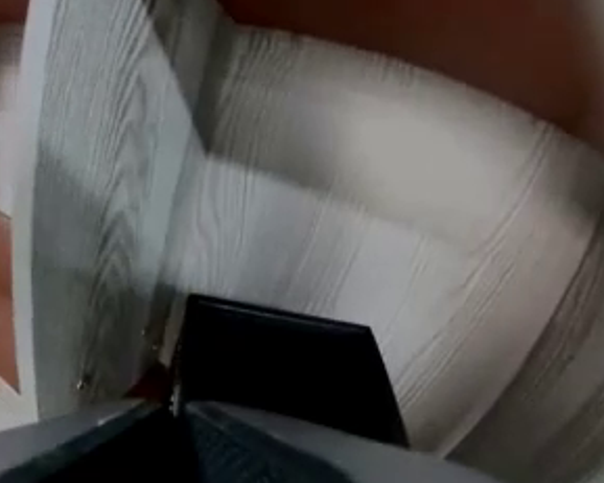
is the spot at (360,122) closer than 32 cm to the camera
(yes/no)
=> yes
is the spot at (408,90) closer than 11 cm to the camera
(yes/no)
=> no
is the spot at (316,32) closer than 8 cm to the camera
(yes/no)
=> no
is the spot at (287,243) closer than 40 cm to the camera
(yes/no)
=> yes
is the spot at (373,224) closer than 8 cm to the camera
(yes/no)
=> no
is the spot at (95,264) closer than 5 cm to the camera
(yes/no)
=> no
